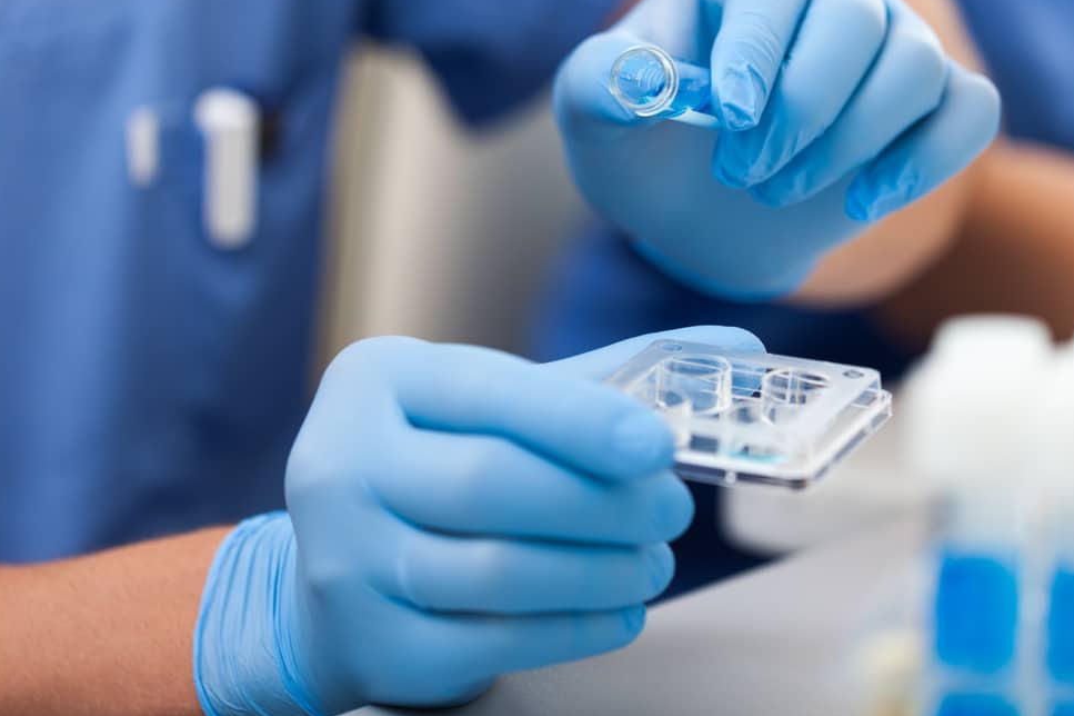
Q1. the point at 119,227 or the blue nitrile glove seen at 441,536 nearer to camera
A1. The blue nitrile glove seen at 441,536

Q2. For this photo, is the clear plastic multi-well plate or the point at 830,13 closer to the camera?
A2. The clear plastic multi-well plate

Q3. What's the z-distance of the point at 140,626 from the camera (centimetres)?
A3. 61.1 cm

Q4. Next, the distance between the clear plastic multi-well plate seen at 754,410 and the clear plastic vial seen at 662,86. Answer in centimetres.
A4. 10.4 cm

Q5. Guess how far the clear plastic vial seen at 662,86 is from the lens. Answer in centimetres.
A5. 60.3 cm

